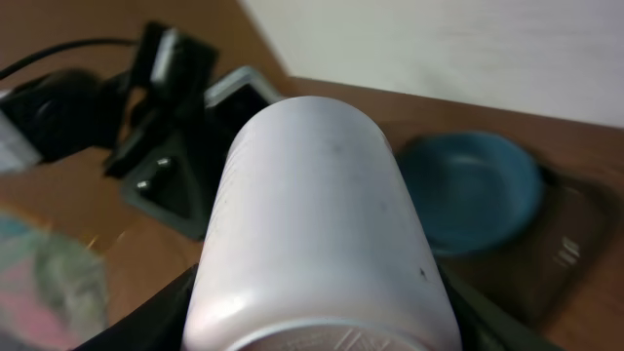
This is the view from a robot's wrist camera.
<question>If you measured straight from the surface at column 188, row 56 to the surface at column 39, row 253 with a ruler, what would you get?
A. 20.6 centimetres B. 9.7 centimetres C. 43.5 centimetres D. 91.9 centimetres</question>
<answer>D.</answer>
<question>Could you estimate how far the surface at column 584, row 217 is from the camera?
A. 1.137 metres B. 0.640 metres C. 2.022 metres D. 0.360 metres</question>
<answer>D.</answer>
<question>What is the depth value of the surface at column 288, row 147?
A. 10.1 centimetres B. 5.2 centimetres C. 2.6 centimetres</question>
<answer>A.</answer>
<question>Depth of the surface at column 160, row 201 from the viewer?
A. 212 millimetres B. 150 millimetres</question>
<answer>A.</answer>
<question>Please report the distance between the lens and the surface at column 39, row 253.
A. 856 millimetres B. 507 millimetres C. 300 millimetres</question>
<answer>A.</answer>
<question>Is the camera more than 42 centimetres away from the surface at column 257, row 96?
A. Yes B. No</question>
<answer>B.</answer>
